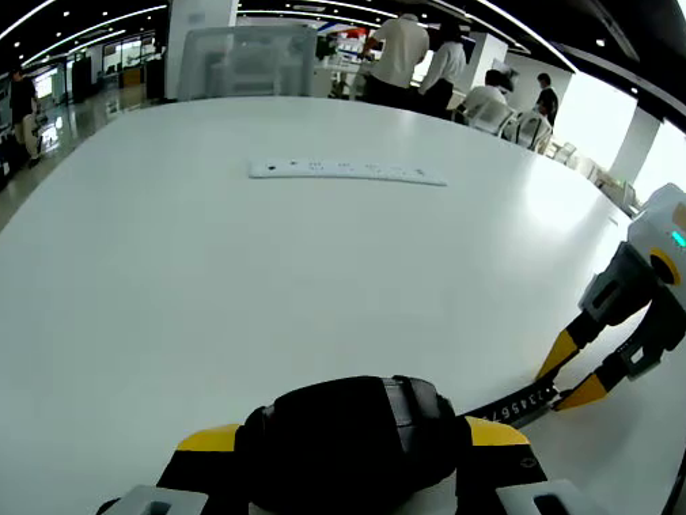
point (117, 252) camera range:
8 in.
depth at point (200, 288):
8 in.
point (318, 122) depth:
20 in.
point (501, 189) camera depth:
17 in.
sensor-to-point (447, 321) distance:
8 in.
